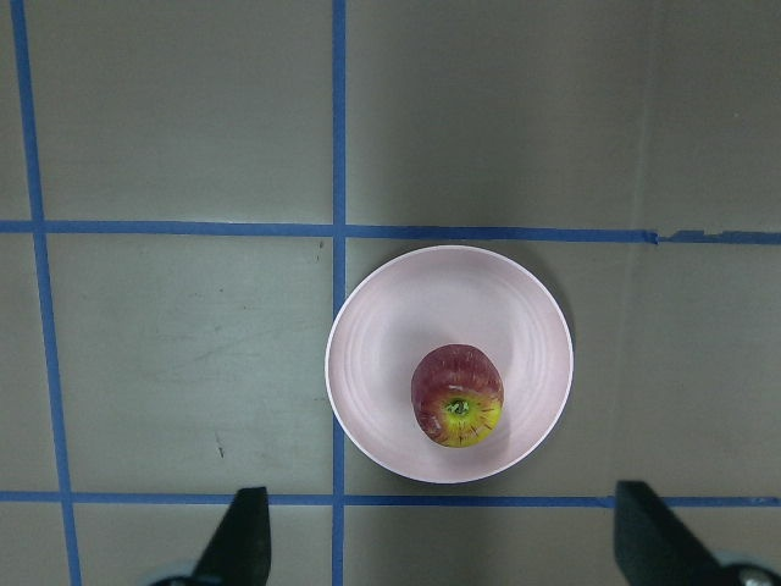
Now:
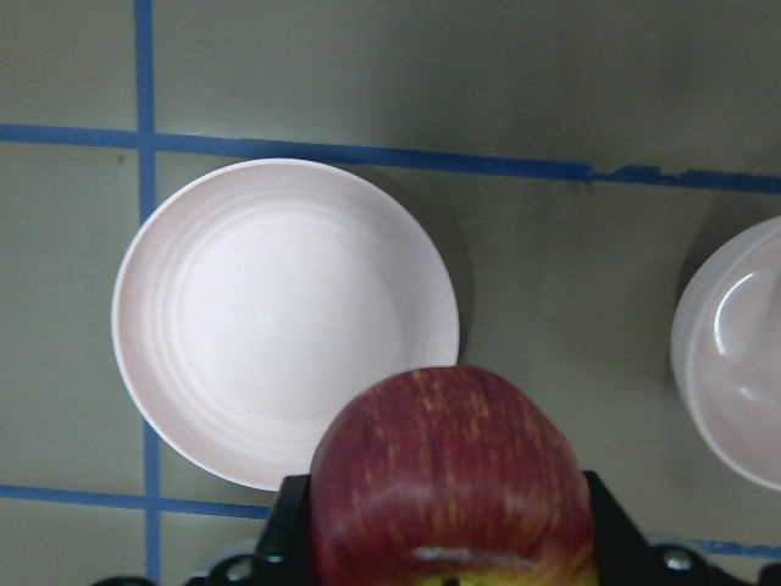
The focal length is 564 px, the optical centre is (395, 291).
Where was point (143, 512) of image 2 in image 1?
[333, 506]
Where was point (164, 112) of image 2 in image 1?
[352, 211]
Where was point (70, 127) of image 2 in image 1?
[284, 224]
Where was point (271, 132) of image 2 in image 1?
[430, 220]
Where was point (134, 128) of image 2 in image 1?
[331, 223]
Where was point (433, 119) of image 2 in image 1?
[545, 205]
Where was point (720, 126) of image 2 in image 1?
[744, 200]
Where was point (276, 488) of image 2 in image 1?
[439, 478]
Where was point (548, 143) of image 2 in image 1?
[626, 218]
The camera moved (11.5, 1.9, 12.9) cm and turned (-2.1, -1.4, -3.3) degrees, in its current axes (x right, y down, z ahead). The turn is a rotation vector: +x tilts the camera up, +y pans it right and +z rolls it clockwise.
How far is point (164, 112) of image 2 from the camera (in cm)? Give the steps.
In image 1: (352, 211)
Lens distortion: small
With the camera's turn undone = (352, 211) rotated by (2.1, 1.4, 3.3) degrees = (371, 188)
Shift in x = 371 - 164 = 207 px
Pixels from centre = 371 - 395 = -24 px
Depth = (focal length * move right - pixels from centre * move ahead) / shift = (564 * 11.5 - (-24) * 12.9) / 207 = (6486 - (-309.6)) / 207 = 6795.6 / 207 = 32.8 cm
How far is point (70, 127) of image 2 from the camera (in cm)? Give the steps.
In image 1: (284, 224)
Lens distortion: small
With the camera's turn undone = (284, 224) rotated by (2.1, 1.4, 3.3) degrees = (302, 197)
Shift in x = 302 - 70 = 232 px
Pixels from centre = 302 - 395 = -93 px
Depth = (focal length * move right - pixels from centre * move ahead) / shift = (564 * 11.5 - (-93) * 12.9) / 232 = (6486 - (-1199.7)) / 232 = 7685.7 / 232 = 33.1 cm
